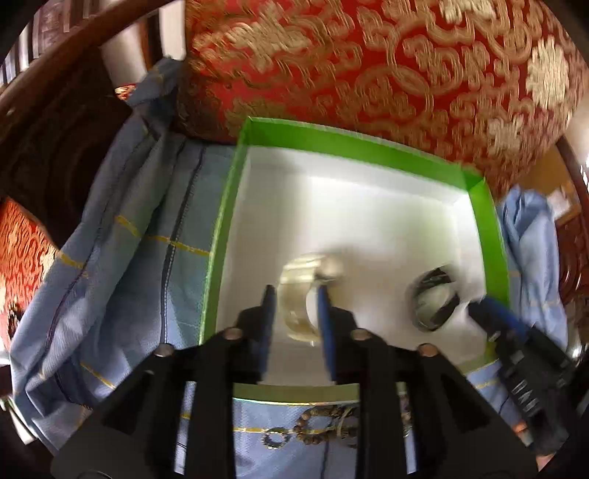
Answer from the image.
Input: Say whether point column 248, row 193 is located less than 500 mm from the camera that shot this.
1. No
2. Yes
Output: 2. Yes
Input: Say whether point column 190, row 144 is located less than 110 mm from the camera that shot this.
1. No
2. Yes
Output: 1. No
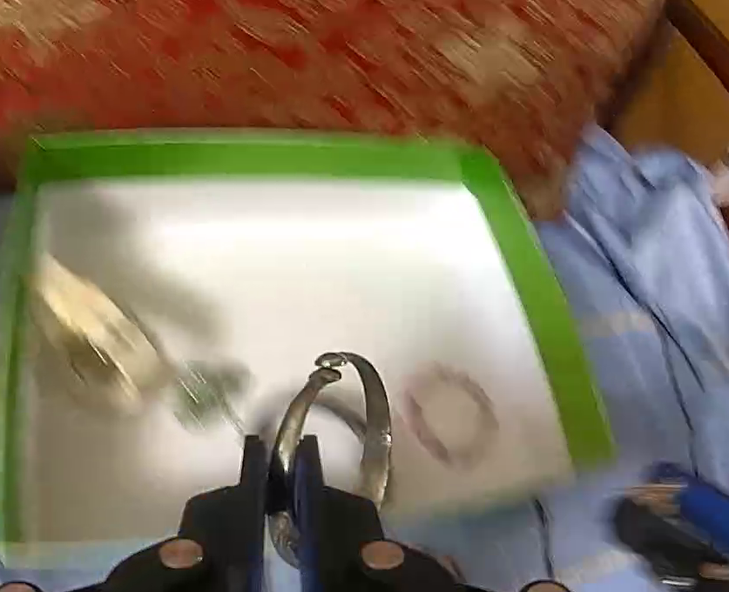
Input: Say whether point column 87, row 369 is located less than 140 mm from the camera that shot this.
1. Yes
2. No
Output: 2. No
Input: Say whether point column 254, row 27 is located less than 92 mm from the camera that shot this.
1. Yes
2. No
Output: 2. No
